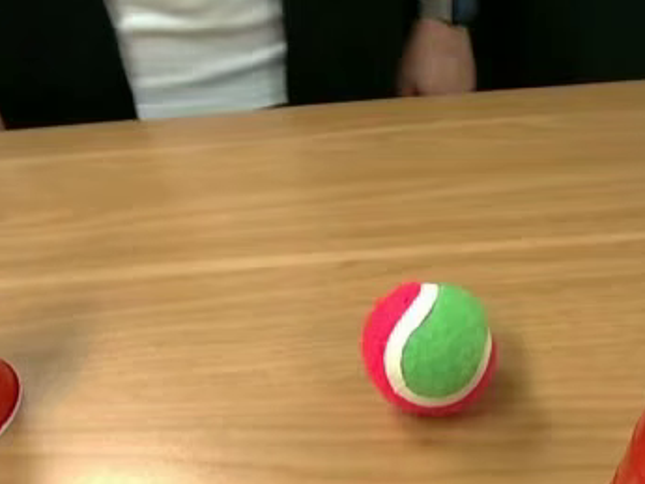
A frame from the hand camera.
the spot at pixel (468, 197) further from lens than the spot at pixel (573, 481)
(yes/no)

Yes.

the spot at pixel (511, 258) further from lens than the spot at pixel (587, 92)
(yes/no)

No.

the spot at pixel (401, 303) further from lens than the spot at pixel (539, 228)
(yes/no)

No.

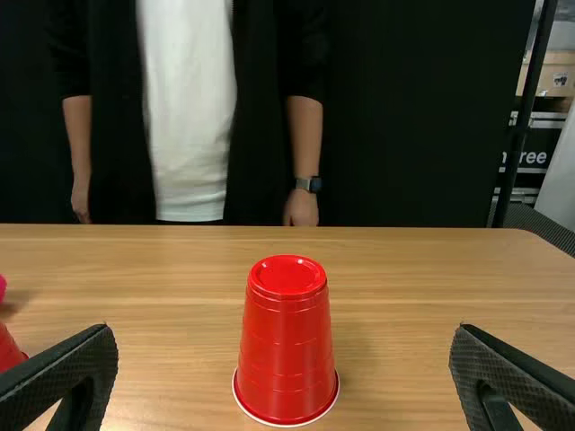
the spot at pixel (137, 402) further from lens than the spot at pixel (478, 46)
(yes/no)

No.

the spot at pixel (279, 393) further from lens than the spot at pixel (247, 259)
(yes/no)

No.

the spot at pixel (267, 416) further from lens than the spot at pixel (21, 302)
(yes/no)

No.

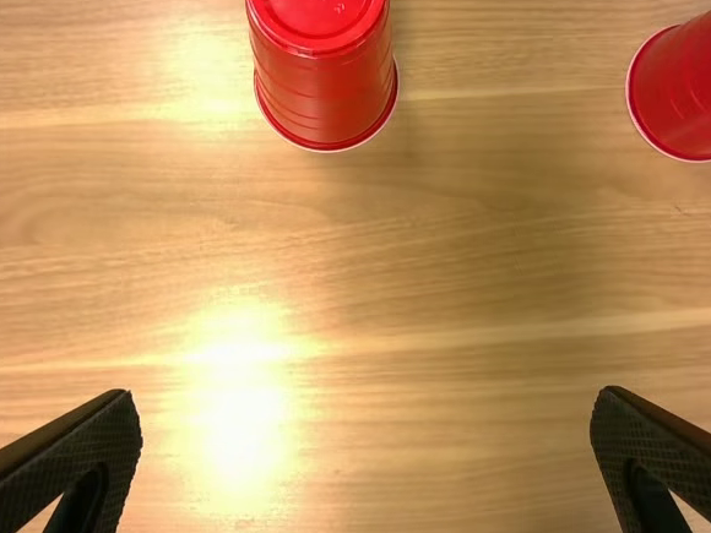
the spot at pixel (271, 462) further from lens than the spot at pixel (650, 412)
(yes/no)

Yes.

